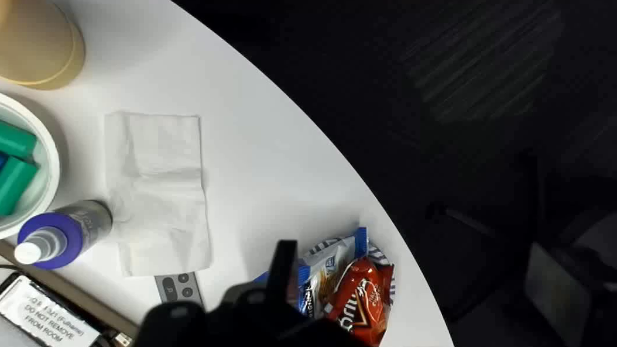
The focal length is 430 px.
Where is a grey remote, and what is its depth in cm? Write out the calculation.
Pixel: (177, 286)
Edge pixels: (158, 291), (197, 288)
Size in the image = √((197 - 158)² + (291 - 288)²) = 39 px
Real size ≈ 4.8 cm
Distance from the camera = focal length · real size / size in the image = 430 · 4.8 / 39 = 52.9 cm
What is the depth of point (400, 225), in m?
1.508
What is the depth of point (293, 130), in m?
0.561
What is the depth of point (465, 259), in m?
1.569
